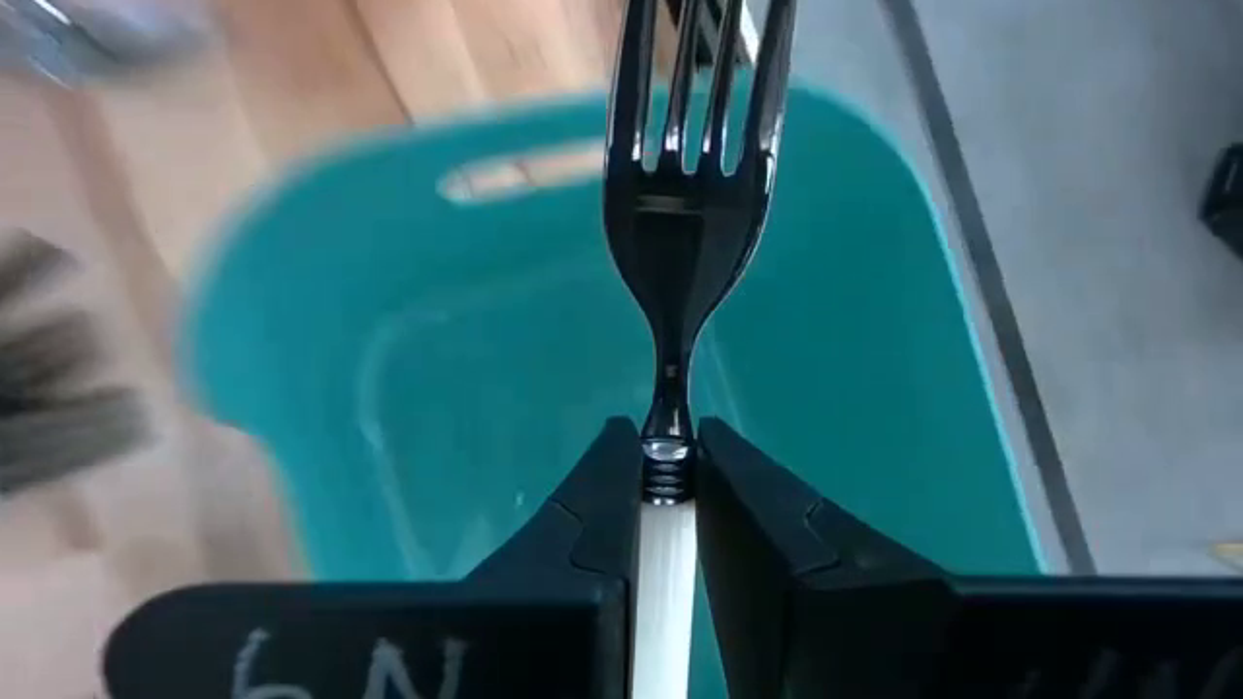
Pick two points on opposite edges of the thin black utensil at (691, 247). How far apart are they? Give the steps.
Actual size ≈ 2.2 cm
Endpoints: (608, 238), (751, 255)
Size in the image = √((751 - 608)² + (255 - 238)²) = 144 px
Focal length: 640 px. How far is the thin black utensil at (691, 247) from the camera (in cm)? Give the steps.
Depth = focal length × actual size / size in the image = 640 × 2.2 / 144 = 9.8 cm
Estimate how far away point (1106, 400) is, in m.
1.56
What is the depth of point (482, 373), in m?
0.25
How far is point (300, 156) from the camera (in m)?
0.24
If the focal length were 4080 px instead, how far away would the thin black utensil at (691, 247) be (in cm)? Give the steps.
Depth = focal length × actual size / size in the image = 4080 × 2.2 / 144 = 62.3 cm
